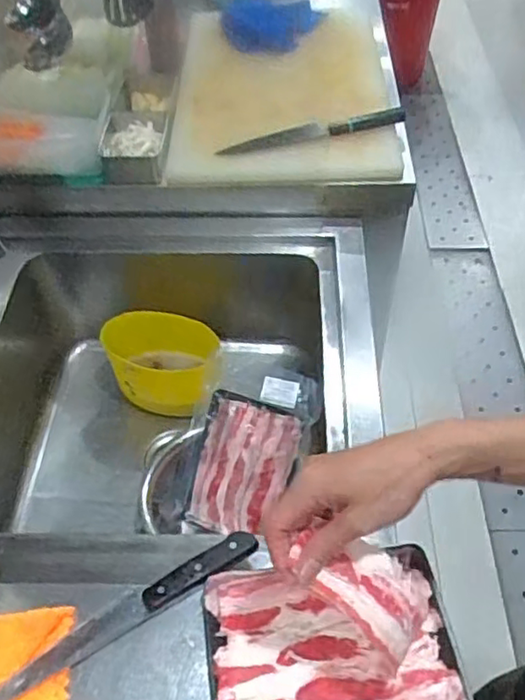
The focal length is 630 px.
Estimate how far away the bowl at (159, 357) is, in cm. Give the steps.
Opposite edges: (99, 341), (220, 341)
True size ~ 21.2 cm
Size in the image = 220 - 99 = 121 px
Distance from the camera = focal length * true size / size in the image = 630 * 21.2 / 121 = 110.4 cm
